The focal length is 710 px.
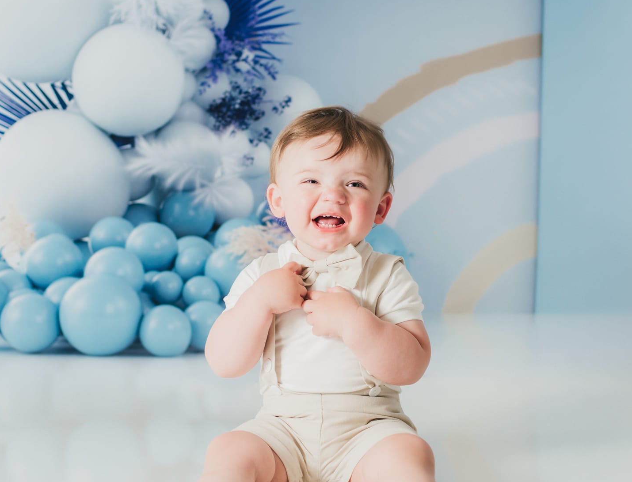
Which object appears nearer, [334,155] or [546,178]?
[334,155]

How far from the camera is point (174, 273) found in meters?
2.07

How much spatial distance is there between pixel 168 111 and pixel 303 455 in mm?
1500

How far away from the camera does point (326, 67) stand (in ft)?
10.0

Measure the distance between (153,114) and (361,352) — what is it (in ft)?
4.86

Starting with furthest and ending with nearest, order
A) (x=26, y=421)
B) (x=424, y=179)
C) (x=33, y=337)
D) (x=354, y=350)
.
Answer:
(x=424, y=179)
(x=33, y=337)
(x=26, y=421)
(x=354, y=350)

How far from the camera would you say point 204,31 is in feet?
7.40

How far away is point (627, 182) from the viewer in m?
2.93

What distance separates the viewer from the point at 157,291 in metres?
2.01

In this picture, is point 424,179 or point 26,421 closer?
point 26,421

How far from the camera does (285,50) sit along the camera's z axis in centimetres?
300

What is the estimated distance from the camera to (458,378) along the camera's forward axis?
1.68m

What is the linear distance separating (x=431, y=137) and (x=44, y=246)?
68.9 inches

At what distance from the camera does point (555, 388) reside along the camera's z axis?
1576 mm

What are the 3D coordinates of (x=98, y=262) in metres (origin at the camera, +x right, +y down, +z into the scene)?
(-0.59, 0.06, 1.90)

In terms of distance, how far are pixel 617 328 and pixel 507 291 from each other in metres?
0.72

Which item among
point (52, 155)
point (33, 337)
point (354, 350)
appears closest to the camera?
point (354, 350)

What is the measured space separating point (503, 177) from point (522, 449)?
7.17ft

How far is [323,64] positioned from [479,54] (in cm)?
69

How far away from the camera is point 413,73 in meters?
3.10

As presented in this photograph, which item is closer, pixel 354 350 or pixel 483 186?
pixel 354 350

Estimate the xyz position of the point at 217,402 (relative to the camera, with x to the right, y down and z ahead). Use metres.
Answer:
(-0.20, 0.32, 1.40)

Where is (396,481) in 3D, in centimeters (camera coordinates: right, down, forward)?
(9, 27, 78)
